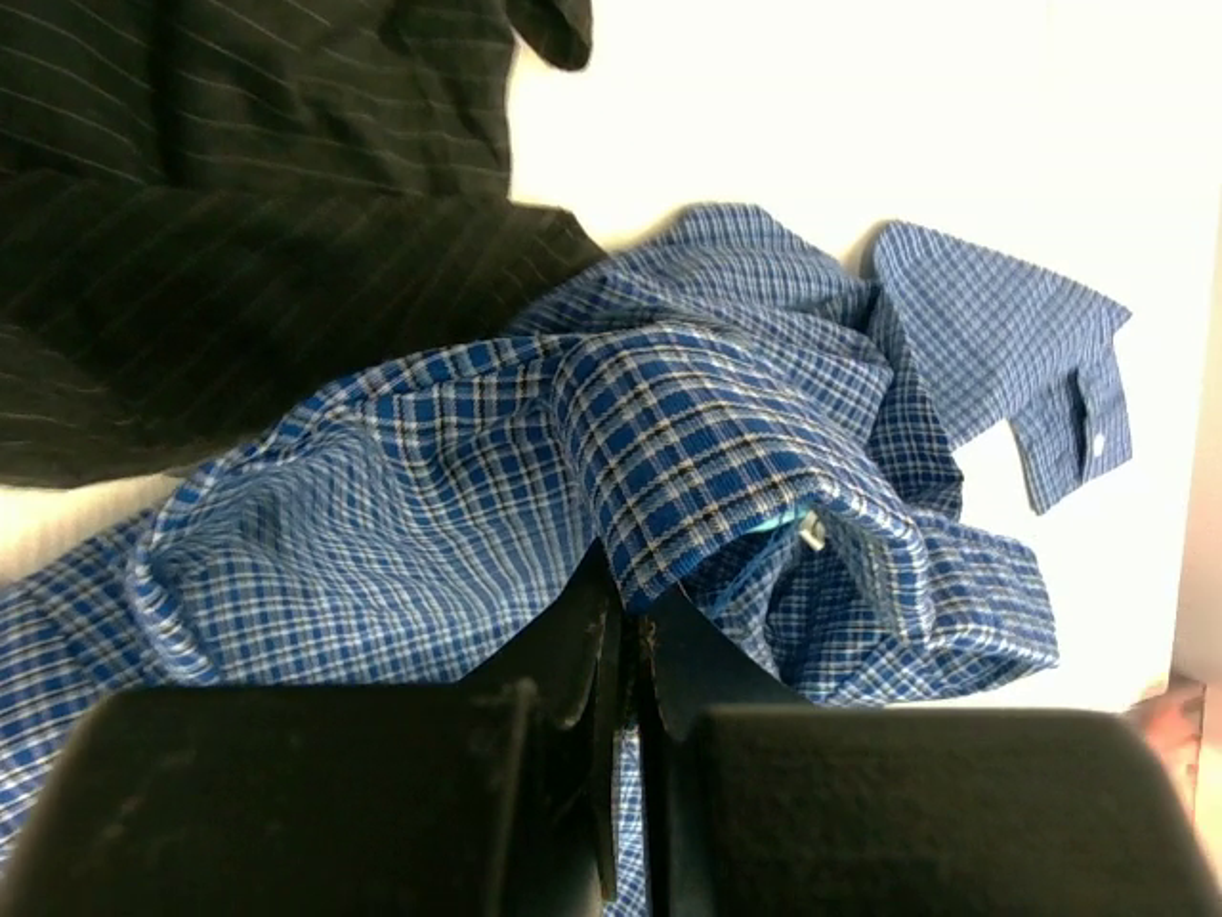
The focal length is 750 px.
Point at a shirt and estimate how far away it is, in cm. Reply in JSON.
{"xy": [715, 386], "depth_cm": 12.3}
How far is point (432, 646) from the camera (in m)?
0.26
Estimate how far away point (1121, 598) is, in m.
0.56
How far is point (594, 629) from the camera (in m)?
0.10
